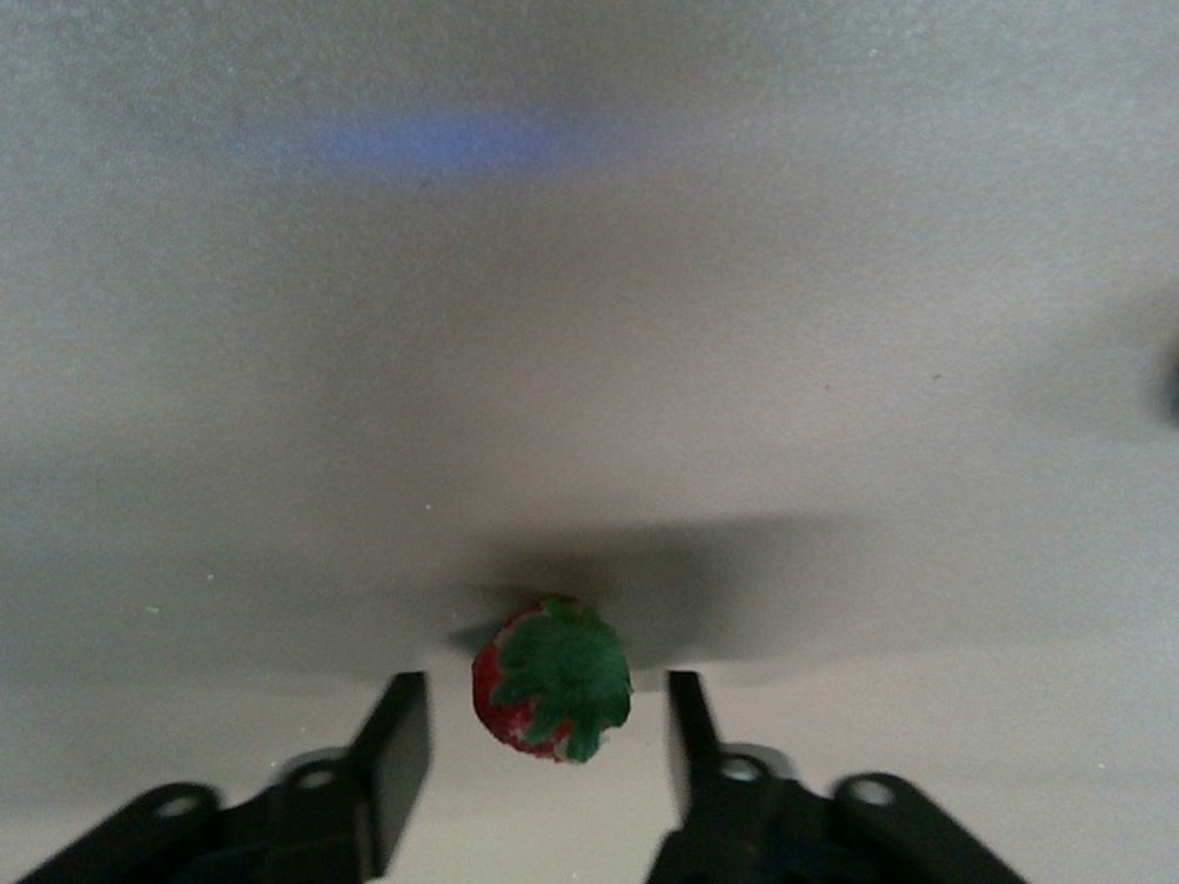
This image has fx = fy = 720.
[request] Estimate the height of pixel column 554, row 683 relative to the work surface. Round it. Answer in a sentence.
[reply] Pixel column 554, row 683 is 0.02 meters above the work surface.
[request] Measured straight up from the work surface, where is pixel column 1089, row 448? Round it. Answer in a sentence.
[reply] Relative to the work surface, the height of pixel column 1089, row 448 is 0.00 meters.
